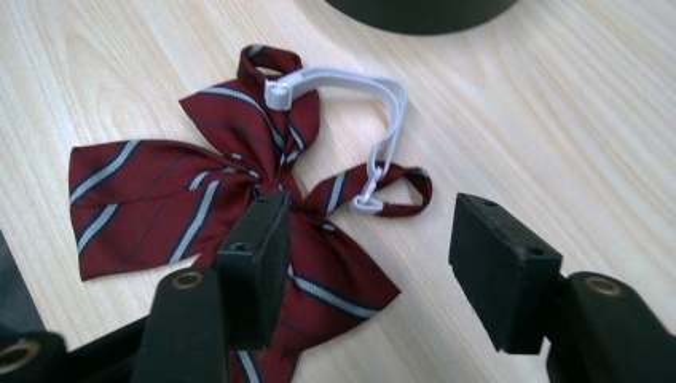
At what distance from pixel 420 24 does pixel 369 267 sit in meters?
0.13

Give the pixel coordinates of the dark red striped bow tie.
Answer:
(208, 198)

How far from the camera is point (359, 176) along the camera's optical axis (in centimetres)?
16.1

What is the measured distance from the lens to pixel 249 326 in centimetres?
7.1

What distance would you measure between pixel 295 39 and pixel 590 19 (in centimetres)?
16.5

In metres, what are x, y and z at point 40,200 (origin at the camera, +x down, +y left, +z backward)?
(0.004, 0.141, -0.163)

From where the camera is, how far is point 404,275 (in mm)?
159

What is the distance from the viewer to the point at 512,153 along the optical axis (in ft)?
0.57

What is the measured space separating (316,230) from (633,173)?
0.528ft

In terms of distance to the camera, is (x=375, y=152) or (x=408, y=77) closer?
(x=375, y=152)

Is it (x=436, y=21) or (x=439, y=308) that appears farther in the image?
(x=436, y=21)

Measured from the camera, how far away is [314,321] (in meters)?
0.14

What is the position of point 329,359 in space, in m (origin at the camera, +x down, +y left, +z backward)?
(0.073, 0.003, -0.150)

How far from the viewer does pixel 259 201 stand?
93 mm

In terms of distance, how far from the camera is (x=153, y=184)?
0.16 m

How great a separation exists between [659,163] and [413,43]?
138 millimetres

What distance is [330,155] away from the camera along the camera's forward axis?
17.2 cm
